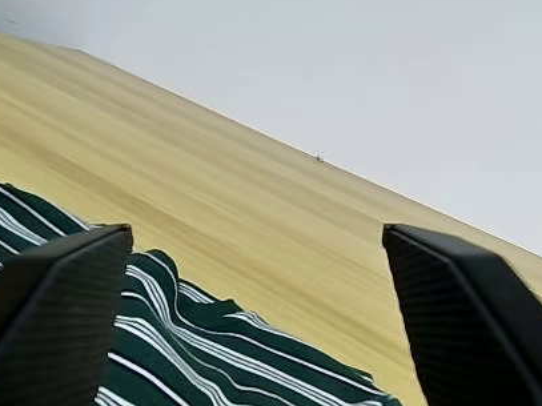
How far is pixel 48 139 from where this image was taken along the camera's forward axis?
1.454ft

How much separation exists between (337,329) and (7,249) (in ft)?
0.779

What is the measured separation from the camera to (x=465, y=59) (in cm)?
63.6

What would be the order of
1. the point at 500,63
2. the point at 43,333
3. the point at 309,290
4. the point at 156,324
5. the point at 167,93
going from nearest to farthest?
the point at 43,333 < the point at 156,324 < the point at 309,290 < the point at 500,63 < the point at 167,93

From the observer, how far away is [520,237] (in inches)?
26.59

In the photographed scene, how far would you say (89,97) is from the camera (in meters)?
0.603

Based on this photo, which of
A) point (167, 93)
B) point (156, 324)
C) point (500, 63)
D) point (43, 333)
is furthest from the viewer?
point (167, 93)

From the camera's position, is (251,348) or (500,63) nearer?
(251,348)

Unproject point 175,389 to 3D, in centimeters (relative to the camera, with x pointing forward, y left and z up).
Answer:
(20.7, 4.9, -9.5)

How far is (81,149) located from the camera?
17.62 inches

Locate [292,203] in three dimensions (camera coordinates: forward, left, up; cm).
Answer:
(51.6, -2.7, 0.0)

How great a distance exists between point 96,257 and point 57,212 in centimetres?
26.0

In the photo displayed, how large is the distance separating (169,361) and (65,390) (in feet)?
0.529

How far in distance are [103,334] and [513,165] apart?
711 mm

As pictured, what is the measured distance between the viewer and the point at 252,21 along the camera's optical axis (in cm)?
73.6

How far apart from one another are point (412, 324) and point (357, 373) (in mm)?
209

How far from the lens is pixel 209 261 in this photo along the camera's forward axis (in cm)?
33.8

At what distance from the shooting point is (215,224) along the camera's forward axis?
15.78 inches

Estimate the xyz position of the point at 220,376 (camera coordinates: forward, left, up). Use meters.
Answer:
(0.228, 0.029, -0.097)

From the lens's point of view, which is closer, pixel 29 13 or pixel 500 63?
pixel 500 63

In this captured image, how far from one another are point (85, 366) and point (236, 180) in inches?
17.56

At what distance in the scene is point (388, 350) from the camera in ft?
1.024

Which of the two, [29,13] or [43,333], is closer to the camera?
[43,333]
